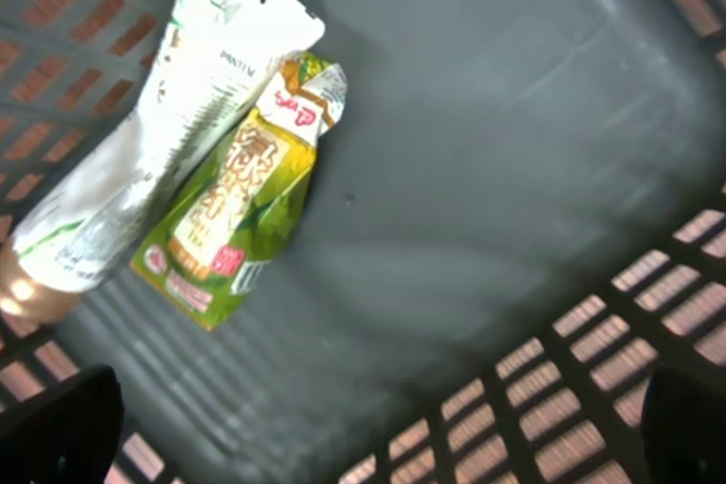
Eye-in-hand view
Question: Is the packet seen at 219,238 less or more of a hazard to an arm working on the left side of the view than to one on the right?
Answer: more

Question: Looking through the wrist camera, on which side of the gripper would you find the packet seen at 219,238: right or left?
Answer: left

